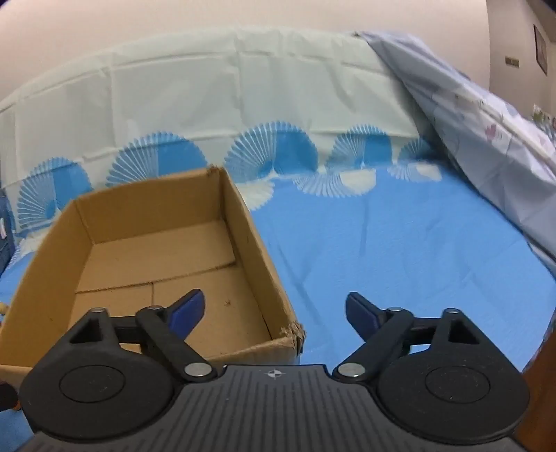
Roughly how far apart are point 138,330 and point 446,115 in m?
0.932

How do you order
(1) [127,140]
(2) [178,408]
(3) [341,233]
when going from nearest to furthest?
1. (2) [178,408]
2. (3) [341,233]
3. (1) [127,140]

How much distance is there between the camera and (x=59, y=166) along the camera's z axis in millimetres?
467

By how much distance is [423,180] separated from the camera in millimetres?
673

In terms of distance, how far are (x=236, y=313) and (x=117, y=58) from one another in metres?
0.642

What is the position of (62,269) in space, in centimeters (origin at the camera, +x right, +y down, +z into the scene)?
(-31.5, 5.2, 28.6)

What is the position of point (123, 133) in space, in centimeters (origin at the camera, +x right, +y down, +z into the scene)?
(-36.0, -23.8, 51.1)

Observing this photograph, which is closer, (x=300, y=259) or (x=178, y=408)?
(x=178, y=408)

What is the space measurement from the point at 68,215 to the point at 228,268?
28.6 centimetres

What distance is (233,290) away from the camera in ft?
1.070

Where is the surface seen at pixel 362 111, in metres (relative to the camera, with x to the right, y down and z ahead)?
(0.265, -0.372, 0.695)

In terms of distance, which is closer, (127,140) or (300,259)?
(300,259)

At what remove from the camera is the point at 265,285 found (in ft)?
0.751

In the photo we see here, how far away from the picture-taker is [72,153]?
47.3 centimetres

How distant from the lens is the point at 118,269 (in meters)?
0.356

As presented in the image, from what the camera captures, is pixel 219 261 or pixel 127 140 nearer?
pixel 219 261

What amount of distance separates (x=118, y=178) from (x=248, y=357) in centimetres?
57.2

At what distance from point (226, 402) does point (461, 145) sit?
93.4cm

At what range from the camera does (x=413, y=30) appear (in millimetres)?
767

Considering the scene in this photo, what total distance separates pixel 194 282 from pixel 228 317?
8.3 centimetres

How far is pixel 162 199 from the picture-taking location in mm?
410

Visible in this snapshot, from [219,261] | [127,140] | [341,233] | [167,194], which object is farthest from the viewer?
[127,140]

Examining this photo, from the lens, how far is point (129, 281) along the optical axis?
336 mm
